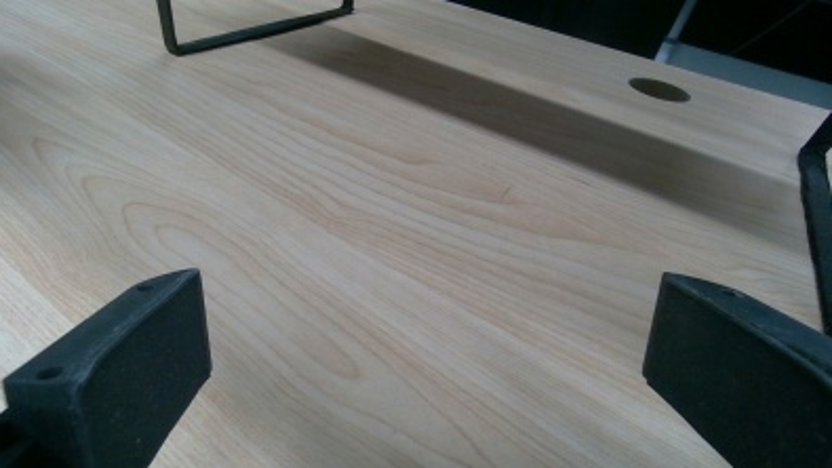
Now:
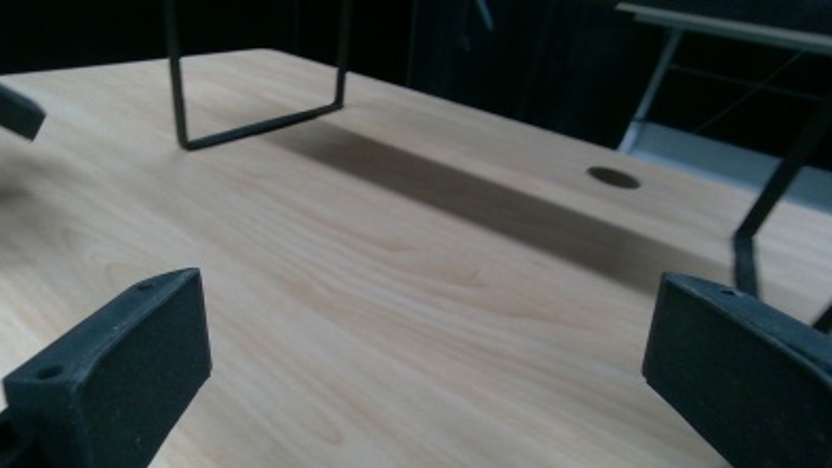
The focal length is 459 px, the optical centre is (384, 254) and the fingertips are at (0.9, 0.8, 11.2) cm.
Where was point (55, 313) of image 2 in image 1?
[23, 228]
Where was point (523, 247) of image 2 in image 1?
[560, 166]
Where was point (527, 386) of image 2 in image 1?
[570, 318]
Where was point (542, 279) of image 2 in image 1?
[582, 200]
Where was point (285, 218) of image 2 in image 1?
[289, 133]
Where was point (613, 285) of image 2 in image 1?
[666, 205]
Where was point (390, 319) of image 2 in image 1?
[412, 241]
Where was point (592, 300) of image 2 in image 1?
[640, 224]
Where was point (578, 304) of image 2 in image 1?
[624, 228]
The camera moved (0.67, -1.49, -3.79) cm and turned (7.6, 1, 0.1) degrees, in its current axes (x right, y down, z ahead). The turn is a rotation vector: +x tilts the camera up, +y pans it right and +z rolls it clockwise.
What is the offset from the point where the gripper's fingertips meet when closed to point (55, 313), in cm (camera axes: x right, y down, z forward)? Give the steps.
In image 1: (23, 228)
Lens distortion: small
With the camera's turn undone = (23, 228) rotated by (-7.6, -1, -0.1) degrees = (9, 290)
Shift in x = 9 - 55 = -46 px
Pixels from centre = 9 - 384 = -375 px
Depth = (focal length · move right - pixels from centre · move ahead) / shift = (459 · 0.67 - (-375) · (-3.79)) / (-46) = (307.53 - 1421.25) / (-46) = -1113.72 / (-46) = 24.2 cm
Right of the camera = (x - centre x) · depth / focal length = (55 - 384) · 24.2 / 459 = -17.3 cm
Down from the camera = (y - centre y) · depth / focal length = (313 - 254) · 24.2 / 459 = 3.1 cm
Offset = (right, down, depth) - fingertips = (-17.3, 3.1, 24.2) - (0.9, 0.8, 11.2) = (-18.2, 2.3, 13.0) cm
Is that point where the fingertips would close? no
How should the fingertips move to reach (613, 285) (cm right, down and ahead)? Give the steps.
In image 1: (666, 205)
Lens distortion: small
With the camera's turn undone = (666, 205) rotated by (-7.6, -1, -0.1) degrees = (654, 266)
Shift in x = 654 - 613 = 41 px
Pixels from centre = 654 - 384 = 270 px
Depth = (focal length · move right - pixels from centre · move ahead) / shift = (459 · 0.67 - 270 · (-3.79)) / 41 = (307.53 - (-1023.3)) / 41 = 1330.83 / 41 = 32.5 cm
Right of the camera ≈ 16.5 cm
Down from the camera ≈ 2.2 cm
Offset = (right, down, depth) - fingertips = (16.5, 2.2, 32.5) - (0.9, 0.8, 11.2) = (15.6, 1.4, 21.3) cm
Is that point where the fingertips would close? no
